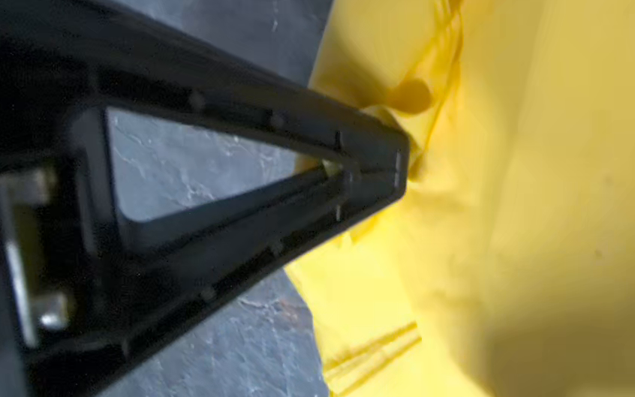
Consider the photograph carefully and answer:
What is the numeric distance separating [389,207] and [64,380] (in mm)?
69

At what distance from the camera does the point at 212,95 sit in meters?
0.092

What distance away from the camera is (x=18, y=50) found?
0.076m

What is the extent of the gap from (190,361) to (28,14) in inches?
6.79

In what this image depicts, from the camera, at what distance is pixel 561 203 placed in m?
0.091

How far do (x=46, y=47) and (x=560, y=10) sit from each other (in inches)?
3.14

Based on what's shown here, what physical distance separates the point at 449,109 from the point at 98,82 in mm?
64

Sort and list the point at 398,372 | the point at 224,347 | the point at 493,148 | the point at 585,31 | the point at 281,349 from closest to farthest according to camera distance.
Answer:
the point at 585,31 → the point at 493,148 → the point at 398,372 → the point at 281,349 → the point at 224,347

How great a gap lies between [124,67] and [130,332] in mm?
43

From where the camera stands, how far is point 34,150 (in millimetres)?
81

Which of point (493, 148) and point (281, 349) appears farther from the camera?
point (281, 349)

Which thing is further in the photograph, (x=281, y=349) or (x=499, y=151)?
(x=281, y=349)

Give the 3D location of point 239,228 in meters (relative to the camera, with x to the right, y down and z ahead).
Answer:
(-0.015, 0.005, 0.113)

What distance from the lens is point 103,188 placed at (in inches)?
3.90

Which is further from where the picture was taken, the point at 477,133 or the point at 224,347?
the point at 224,347

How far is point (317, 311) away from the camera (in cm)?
15.4

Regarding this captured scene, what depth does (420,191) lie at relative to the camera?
117 mm

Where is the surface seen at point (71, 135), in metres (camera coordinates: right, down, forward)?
(-0.035, -0.009, 0.085)

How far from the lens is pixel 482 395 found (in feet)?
0.377

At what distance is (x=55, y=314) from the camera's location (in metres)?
0.093

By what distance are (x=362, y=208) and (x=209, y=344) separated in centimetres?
12.1

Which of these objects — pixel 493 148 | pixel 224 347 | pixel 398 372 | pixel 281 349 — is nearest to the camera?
pixel 493 148

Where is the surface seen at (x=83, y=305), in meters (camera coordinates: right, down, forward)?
(-0.038, 0.016, 0.099)
